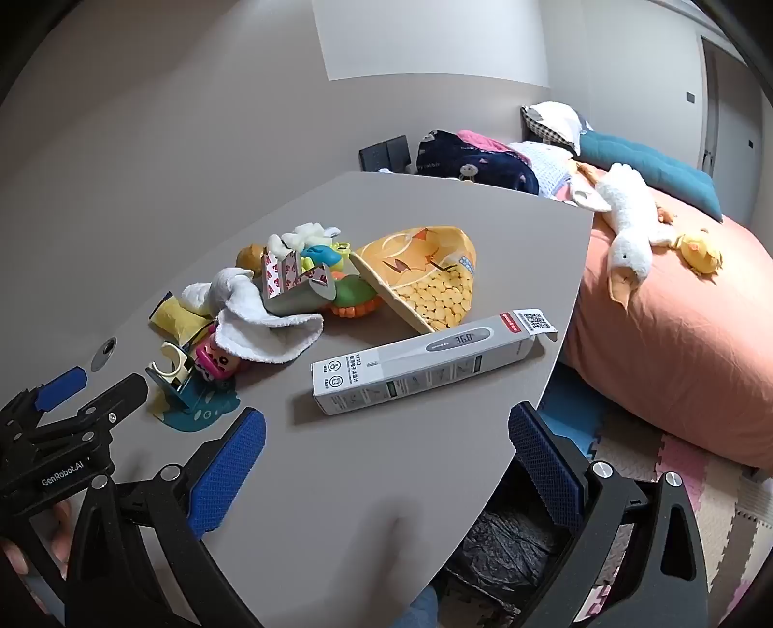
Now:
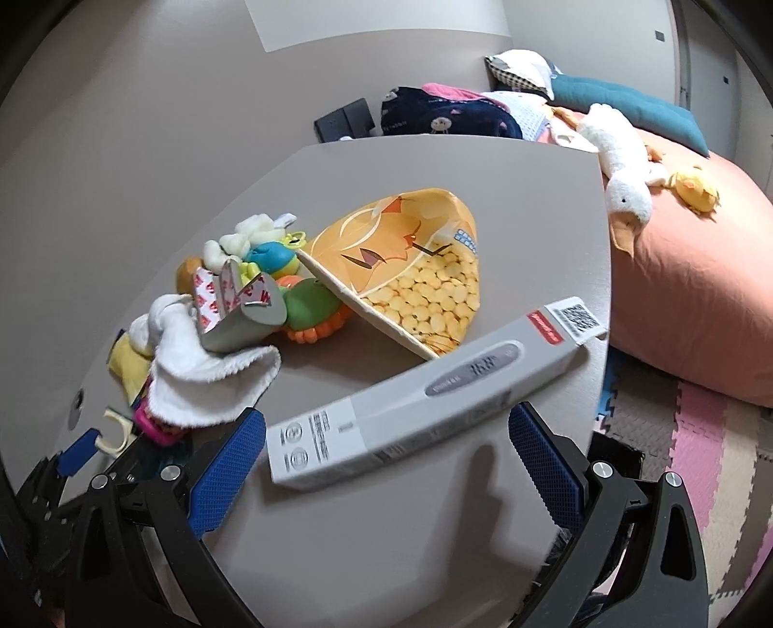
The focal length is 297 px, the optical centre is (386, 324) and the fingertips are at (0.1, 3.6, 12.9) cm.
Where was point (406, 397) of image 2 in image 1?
[413, 350]
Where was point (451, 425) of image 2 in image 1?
[441, 375]
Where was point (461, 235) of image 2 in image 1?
[464, 260]
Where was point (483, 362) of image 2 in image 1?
[465, 336]
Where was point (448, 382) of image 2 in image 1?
[441, 344]
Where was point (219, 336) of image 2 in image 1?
[281, 302]
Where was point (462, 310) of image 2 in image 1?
[457, 308]
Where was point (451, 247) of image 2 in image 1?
[456, 267]
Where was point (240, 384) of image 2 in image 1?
[287, 341]
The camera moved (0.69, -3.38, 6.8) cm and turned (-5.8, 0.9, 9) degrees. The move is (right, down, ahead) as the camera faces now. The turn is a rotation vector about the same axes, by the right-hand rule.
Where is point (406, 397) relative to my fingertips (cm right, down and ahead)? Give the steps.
In image 1: (413, 350)
Lens distortion: small
Without the rotation = (413, 350) rotated by (5.8, -0.9, -9) degrees = (410, 316)
Disparity in y = 316 - 397 = -81 px
Pixels from centre = 316 - 324 = -8 px
Depth = (focal length * move down - pixels from centre * move ahead) / disparity = (297 * (-3.38) - (-8) * 6.8) / (-81) = (-1003.86 - (-54.4)) / (-81) = -949.46 / (-81) = 11.7 cm
Right of the camera = (x - centre x) * depth / focal length = (406 - 386) * 11.7 / 297 = 0.8 cm
Down from the camera = (y - centre y) * depth / focal length = (397 - 324) * 11.7 / 297 = 2.9 cm
Offset = (right, down, depth) - fingertips = (0.8, 2.9, 11.7) - (0.1, 3.6, 12.9) = (0.7, -0.7, -1.2) cm
Between the fingers? maybe
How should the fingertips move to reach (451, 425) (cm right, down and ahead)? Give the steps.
In image 1: (441, 375)
Lens distortion: small
Without the rotation = (441, 375) rotated by (5.8, -0.9, -9) degrees = (441, 336)
Disparity in y = 336 - 425 = -89 px
Pixels from centre = 336 - 324 = 12 px
Depth = (focal length * move down - pixels from centre * move ahead) / disparity = (297 * (-3.38) - 12 * 6.8) / (-89) = (-1003.86 - 81.6) / (-89) = -1085.46 / (-89) = 12.2 cm
Right of the camera ≈ 2.8 cm
Down from the camera ≈ 4.4 cm
Offset = (right, down, depth) - fingertips = (2.8, 4.4, 12.2) - (0.1, 3.6, 12.9) = (2.7, 0.8, -0.7) cm
Between the fingers? maybe
